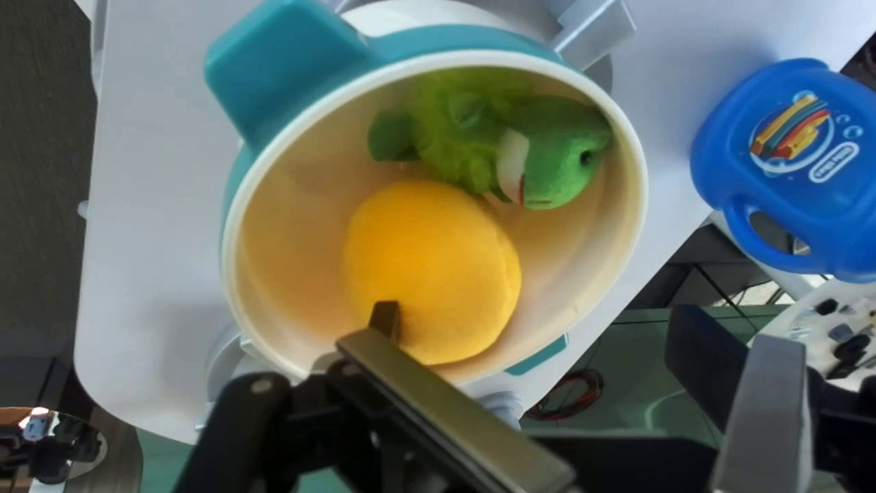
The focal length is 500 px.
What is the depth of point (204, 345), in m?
0.261
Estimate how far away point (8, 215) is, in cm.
136.0
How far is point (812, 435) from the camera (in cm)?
8.6
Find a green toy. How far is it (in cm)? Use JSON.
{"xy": [509, 142], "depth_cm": 14.5}
